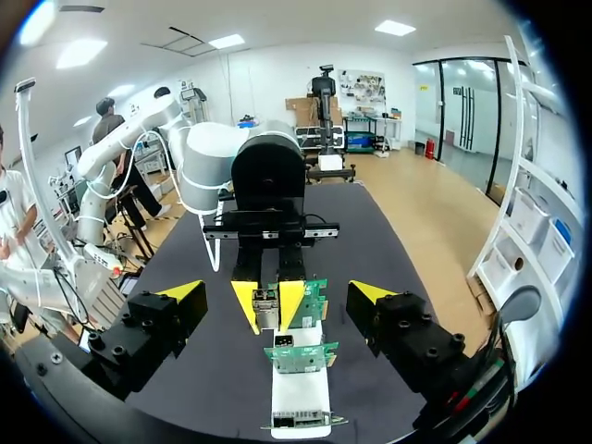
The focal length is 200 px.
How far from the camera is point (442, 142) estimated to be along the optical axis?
2704 millimetres

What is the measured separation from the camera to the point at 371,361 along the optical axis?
0.213m

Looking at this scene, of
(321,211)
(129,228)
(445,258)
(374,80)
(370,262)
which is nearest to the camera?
(370,262)

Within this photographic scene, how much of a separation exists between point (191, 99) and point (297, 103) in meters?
2.181

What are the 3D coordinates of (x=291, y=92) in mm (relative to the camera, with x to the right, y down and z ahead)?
(149, -2317, 3154)

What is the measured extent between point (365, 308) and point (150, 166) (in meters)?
5.169

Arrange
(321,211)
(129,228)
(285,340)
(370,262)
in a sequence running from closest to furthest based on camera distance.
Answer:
(285,340) → (370,262) → (321,211) → (129,228)

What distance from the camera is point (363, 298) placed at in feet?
0.277

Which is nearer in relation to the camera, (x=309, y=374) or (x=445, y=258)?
(x=309, y=374)

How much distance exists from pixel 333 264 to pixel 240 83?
12.695ft

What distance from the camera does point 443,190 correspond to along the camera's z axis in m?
2.003

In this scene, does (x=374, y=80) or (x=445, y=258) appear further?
(x=374, y=80)

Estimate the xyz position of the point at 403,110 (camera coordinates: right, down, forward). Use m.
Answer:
(2.564, -2.260, 3.152)

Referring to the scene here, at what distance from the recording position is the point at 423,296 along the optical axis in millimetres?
283

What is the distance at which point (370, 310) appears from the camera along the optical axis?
7.7 centimetres

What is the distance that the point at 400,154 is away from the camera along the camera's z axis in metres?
3.279

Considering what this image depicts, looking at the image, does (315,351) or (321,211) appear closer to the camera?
(315,351)

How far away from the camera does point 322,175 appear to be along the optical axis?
2.169 m

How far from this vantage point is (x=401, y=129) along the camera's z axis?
11.180 feet

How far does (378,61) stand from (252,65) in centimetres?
249.9

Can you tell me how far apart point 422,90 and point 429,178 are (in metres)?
2.228

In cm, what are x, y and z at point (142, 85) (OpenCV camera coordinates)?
(-331.7, -307.3, 289.3)

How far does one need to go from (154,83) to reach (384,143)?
5.147m
